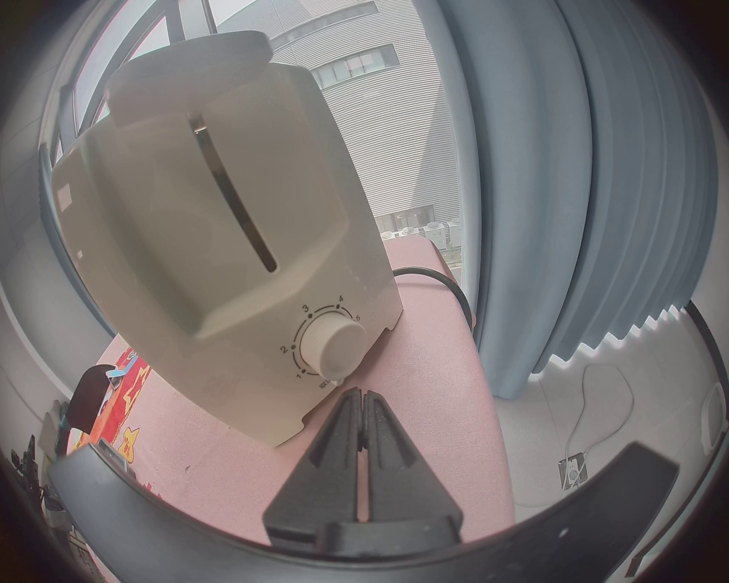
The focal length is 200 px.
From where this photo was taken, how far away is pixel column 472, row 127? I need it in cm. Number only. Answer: 23.4
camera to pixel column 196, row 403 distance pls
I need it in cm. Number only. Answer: 5.2
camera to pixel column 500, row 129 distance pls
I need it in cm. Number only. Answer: 20.8
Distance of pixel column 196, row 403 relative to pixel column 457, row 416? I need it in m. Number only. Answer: 0.110
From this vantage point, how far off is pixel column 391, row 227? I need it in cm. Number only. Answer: 56.8
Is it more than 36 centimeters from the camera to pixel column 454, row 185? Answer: Yes.
